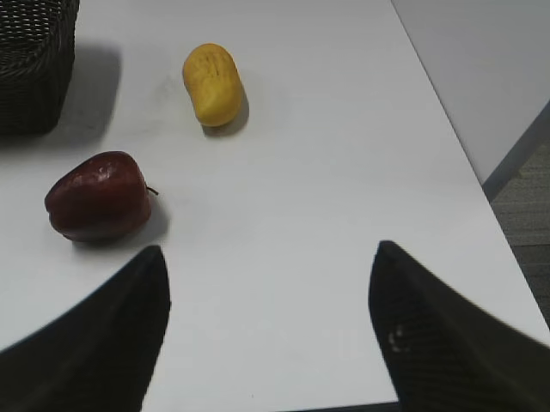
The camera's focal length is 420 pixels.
Question: Nearer to camera: the red apple, or the orange-yellow oval fruit?
a. the orange-yellow oval fruit
b. the red apple
Answer: b

Question: how far away is the orange-yellow oval fruit at column 213, row 83 from the red apple at column 99, row 196
a. 90 mm
b. 20 mm
c. 43 mm
d. 188 mm
Answer: d

Question: Find the true width of the orange-yellow oval fruit.
a. 102 mm
b. 60 mm
Answer: b

